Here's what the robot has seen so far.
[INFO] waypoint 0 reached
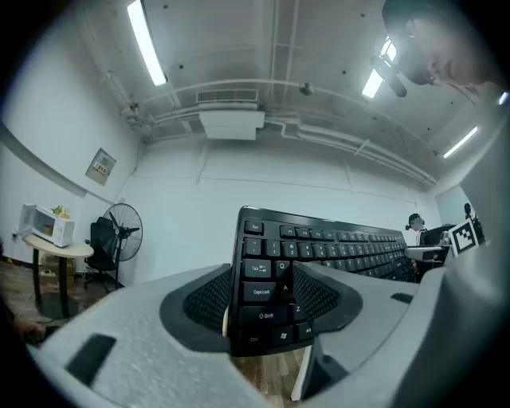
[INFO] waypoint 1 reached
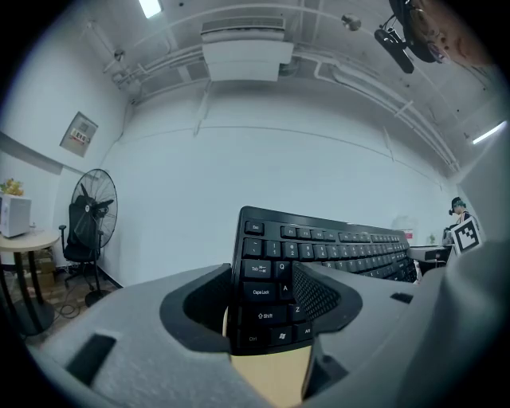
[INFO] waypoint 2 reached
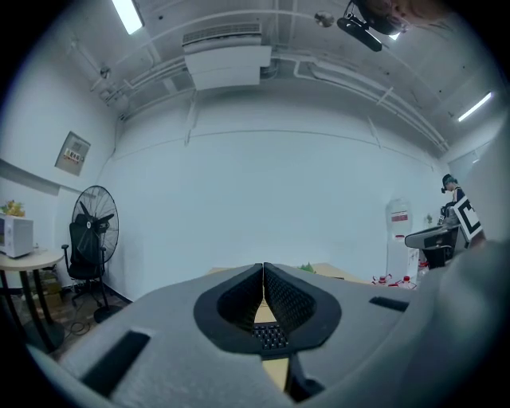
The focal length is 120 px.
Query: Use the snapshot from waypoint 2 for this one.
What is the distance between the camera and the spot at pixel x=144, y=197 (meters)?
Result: Around 1.075 metres.
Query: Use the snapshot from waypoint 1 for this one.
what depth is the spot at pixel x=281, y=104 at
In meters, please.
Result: Around 1.198 metres.
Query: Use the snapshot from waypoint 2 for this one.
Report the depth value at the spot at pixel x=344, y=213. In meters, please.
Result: Around 1.010 metres.
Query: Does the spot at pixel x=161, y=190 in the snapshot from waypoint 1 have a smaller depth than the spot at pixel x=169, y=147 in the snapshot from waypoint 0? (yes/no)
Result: No.
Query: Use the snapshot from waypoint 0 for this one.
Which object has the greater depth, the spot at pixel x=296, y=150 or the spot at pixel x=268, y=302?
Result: The spot at pixel x=296, y=150.
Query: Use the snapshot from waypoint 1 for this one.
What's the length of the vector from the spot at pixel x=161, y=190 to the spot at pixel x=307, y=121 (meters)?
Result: Around 1.727 metres.
